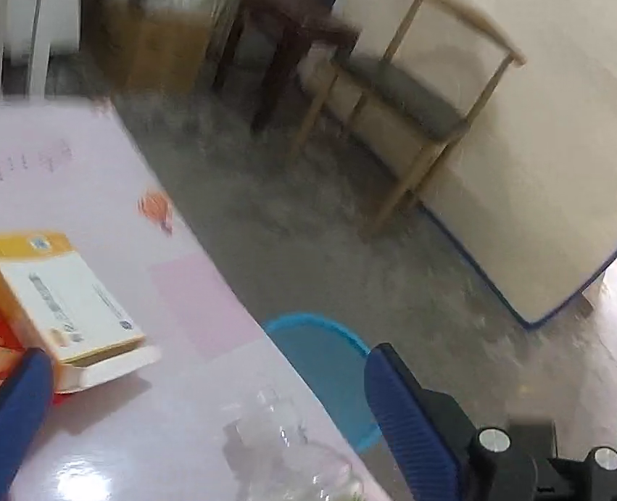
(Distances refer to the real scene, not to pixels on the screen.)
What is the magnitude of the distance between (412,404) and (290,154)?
1.361 m

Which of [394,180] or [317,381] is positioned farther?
[394,180]

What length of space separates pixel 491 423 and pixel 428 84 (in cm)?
115.5

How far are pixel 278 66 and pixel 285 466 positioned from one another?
136.2 centimetres

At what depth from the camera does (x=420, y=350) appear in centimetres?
116.3

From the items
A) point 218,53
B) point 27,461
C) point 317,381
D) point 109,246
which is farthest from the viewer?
point 218,53

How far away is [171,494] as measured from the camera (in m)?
0.243

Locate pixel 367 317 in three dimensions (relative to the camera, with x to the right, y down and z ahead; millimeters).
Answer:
(158, 172, 1150)

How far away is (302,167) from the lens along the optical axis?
1.482 metres

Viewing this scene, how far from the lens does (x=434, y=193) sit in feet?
5.307

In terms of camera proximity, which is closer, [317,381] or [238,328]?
[238,328]

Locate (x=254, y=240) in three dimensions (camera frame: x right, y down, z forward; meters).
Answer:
(-0.140, -0.026, 1.146)

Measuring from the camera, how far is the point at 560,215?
1.334 metres

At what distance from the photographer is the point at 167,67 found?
136.3cm

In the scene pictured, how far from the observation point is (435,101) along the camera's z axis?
1301 millimetres

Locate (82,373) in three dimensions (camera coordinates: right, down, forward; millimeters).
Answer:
(-120, 69, 214)

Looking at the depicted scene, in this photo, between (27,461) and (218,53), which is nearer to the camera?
(27,461)

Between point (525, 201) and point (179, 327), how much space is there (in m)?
1.389

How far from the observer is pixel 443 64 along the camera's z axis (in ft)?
4.835

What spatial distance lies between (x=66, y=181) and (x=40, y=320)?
7.75 inches

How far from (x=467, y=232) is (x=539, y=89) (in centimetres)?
57.3

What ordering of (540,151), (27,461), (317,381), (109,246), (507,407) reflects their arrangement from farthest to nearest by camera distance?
(540,151)
(507,407)
(317,381)
(109,246)
(27,461)

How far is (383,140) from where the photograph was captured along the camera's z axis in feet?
5.540
